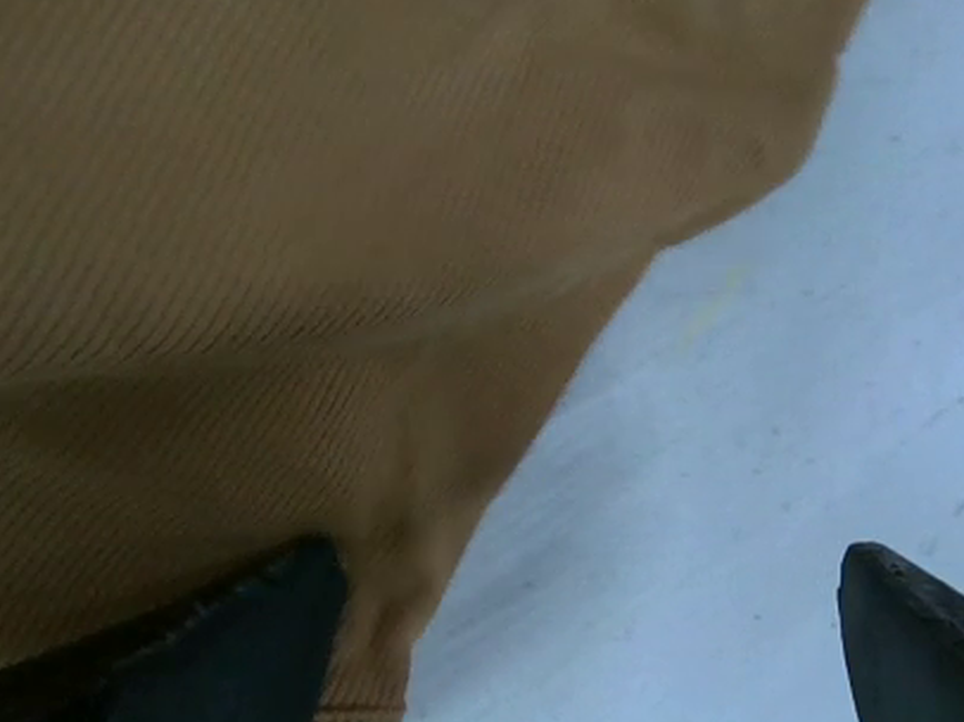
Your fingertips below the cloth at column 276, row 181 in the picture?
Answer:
yes
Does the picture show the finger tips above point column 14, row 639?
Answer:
yes
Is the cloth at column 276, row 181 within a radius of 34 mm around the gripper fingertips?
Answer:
no
